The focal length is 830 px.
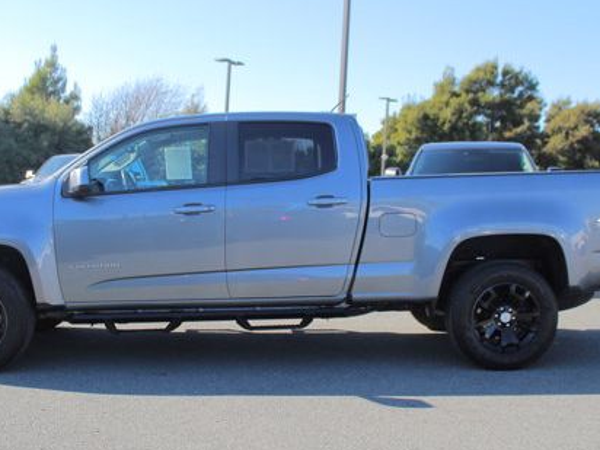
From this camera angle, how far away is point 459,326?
20.8ft

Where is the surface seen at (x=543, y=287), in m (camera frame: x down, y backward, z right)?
(0.47, -6.36, 1.84)

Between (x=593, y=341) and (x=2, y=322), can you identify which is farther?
(x=593, y=341)

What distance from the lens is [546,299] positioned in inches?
250

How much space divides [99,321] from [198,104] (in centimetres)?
4611

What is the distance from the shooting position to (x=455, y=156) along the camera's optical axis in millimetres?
11968

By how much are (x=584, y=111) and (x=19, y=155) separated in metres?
31.3

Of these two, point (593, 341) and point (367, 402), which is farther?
point (593, 341)

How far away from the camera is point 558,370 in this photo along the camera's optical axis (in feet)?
21.3

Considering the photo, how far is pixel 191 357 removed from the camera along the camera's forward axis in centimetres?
673

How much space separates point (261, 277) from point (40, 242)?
1656mm

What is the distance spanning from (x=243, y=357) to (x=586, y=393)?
102 inches

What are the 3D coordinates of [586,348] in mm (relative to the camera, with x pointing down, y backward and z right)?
(1082, -7381, 2494)

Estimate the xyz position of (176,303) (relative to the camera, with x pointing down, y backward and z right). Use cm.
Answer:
(59, -616, -92)

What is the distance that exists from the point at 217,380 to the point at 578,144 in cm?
4480

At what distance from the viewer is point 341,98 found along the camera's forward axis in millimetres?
20036

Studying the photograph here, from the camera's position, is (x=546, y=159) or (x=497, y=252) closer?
(x=497, y=252)

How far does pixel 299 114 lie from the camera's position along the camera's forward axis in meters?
6.48

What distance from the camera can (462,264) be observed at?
659 cm

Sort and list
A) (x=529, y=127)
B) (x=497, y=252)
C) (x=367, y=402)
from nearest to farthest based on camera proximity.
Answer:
1. (x=367, y=402)
2. (x=497, y=252)
3. (x=529, y=127)

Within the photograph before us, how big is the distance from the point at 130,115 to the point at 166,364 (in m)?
42.6

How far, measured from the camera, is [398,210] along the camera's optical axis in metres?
6.29

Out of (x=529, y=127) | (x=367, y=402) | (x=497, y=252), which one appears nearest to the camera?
(x=367, y=402)
